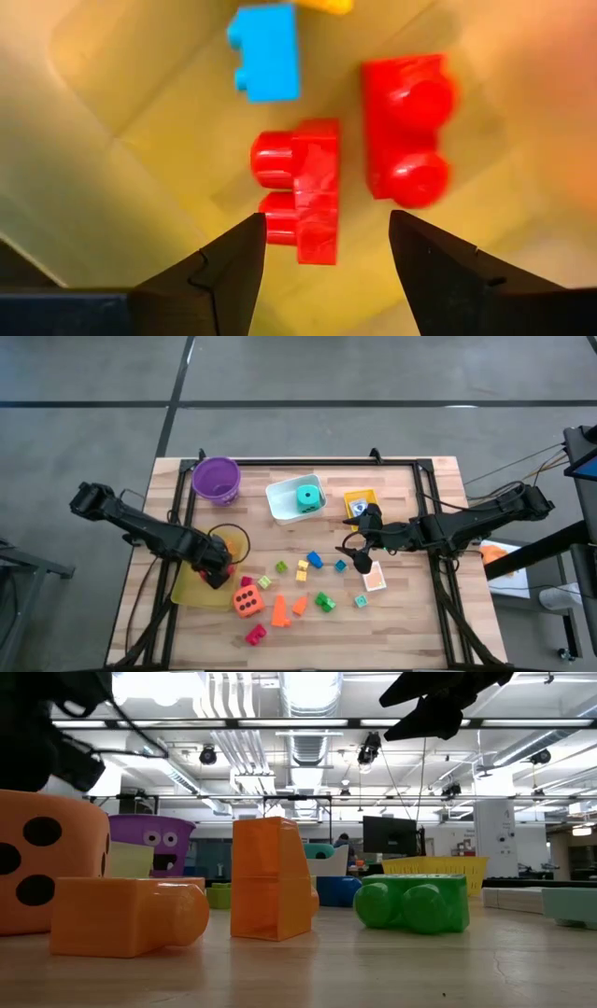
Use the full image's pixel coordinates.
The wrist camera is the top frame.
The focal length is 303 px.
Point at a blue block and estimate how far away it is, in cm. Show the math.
Pixel: (268, 53)
Opposite edges: (239, 56), (297, 50)
Apparent size = √((297 - 239)² + (56 - 50)²) = 58 px
Real size ≈ 2.1 cm
Distance from the camera = focal length × real size / apparent size = 303 × 2.1 / 58 = 11.0 cm
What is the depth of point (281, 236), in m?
0.142
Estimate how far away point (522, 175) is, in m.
0.160
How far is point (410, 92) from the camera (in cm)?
10.6
